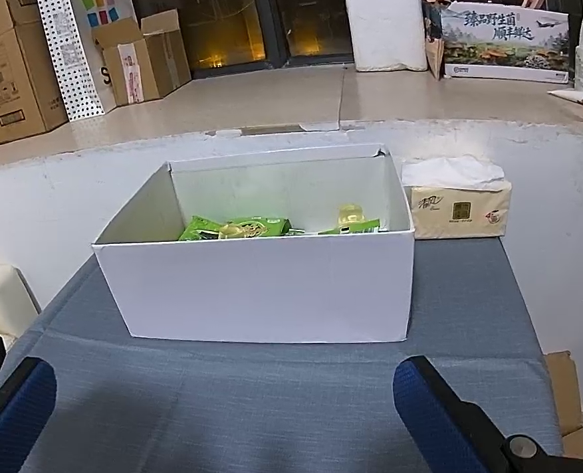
100 cm: is point 536,257 farther than that from the camera? Answer in JSON.
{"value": false}
Estimate the distance that separates point 173,347 and point 403,8. Report lengths in centimeters. Answer in JSON.
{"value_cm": 77.9}
Along the viewing direction, how far away is point 171,319? Report lengths in centimeters. Answer in JSON.
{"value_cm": 38.1}
Give me the depth of point 173,347. Report lengths in centimeters. Answer in JSON.
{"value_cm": 38.9}
Point 520,90 is less than 100 cm from camera, true? Answer in JSON.
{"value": true}
distance from point 536,257 to point 106,166? Report lengths in centimeters. Answer in JSON.
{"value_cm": 73.3}
Does the camera see point 106,166 from a shorter distance than point 403,8? Answer in JSON.
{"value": true}
